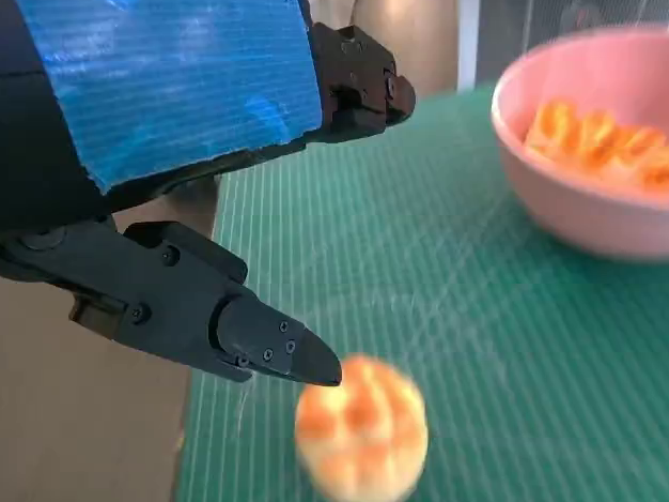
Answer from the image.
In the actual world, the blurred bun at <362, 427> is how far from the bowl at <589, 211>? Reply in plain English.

It's about 0.172 m.

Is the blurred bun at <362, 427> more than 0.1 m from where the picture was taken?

Yes

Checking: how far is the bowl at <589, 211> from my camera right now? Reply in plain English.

I'd say 0.235 m.

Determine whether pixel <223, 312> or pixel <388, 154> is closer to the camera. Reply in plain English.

Pixel <223, 312>.

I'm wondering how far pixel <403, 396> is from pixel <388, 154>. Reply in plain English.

Best guess: 0.280 m.

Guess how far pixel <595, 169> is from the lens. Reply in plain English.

Roughly 0.277 m from the viewpoint.

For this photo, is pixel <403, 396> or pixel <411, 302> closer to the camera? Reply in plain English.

Should be pixel <403, 396>.

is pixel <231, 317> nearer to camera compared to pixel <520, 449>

Yes

